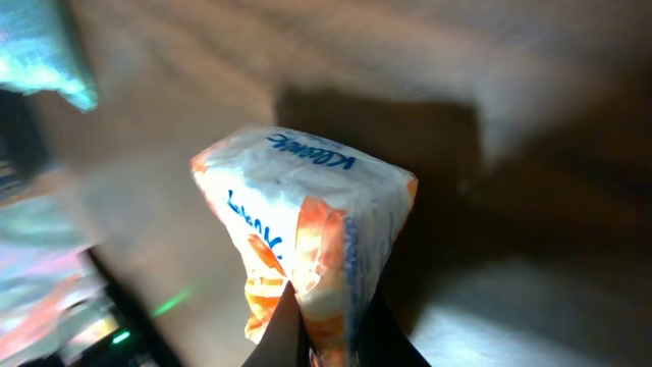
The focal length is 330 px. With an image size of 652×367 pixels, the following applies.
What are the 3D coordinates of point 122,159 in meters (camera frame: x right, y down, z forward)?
(-0.137, -0.015, 0.225)

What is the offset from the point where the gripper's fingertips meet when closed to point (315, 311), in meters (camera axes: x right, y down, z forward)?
(-0.001, -0.009, -0.029)

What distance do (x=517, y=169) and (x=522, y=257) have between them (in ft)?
0.06

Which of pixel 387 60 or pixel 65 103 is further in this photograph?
pixel 65 103

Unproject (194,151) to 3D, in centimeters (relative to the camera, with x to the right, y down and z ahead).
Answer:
(-5.6, -1.3, 14.5)

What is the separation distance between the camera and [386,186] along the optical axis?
2.69 inches

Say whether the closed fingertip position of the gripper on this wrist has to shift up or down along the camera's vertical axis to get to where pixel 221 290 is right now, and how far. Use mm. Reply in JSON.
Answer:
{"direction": "down", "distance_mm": 30}

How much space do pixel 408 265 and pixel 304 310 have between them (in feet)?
0.11

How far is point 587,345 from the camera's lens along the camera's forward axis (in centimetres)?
6.3

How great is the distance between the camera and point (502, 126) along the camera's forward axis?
5.8 centimetres

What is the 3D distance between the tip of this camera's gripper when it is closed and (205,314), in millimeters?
189

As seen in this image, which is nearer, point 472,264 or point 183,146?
point 472,264

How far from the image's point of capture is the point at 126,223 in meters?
0.30

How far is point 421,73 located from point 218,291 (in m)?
0.18

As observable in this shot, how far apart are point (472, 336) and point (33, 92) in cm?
45.8

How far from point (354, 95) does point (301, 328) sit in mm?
52

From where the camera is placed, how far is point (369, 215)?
0.06 m

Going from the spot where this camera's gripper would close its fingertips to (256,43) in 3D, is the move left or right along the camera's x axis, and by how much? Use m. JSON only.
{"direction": "left", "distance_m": 0.018}

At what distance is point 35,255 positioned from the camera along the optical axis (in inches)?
33.61

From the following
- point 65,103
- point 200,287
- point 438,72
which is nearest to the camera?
point 438,72

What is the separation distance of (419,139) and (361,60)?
0.02 m

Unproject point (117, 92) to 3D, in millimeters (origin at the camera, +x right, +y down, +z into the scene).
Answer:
(-112, -49, 178)

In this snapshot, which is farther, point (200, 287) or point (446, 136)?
point (200, 287)

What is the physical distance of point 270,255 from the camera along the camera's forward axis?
0.09 meters

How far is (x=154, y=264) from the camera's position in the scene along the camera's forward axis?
0.29 meters

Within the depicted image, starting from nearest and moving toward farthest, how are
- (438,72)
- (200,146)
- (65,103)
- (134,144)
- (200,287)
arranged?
1. (438,72)
2. (200,146)
3. (134,144)
4. (200,287)
5. (65,103)

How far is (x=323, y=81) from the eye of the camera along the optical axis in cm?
8.0
